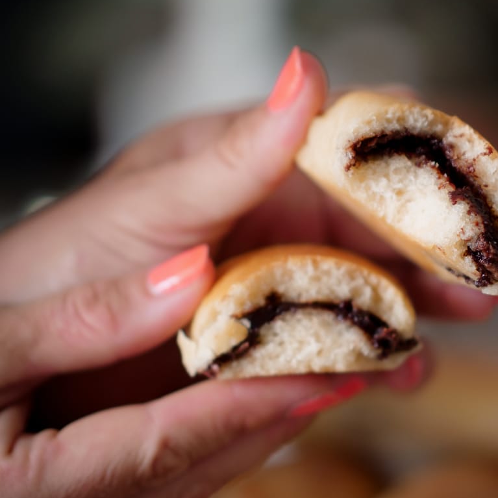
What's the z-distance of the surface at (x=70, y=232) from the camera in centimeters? 32.3 centimetres
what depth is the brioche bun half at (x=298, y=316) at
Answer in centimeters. 30.2 centimetres
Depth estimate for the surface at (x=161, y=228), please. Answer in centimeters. 32.1 centimetres
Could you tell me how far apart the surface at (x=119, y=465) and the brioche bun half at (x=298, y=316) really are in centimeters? 5.6 centimetres
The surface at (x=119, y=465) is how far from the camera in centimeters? 28.9 centimetres
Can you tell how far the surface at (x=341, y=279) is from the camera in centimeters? 30.5 centimetres
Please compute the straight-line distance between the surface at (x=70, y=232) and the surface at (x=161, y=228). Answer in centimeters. 2.5 centimetres
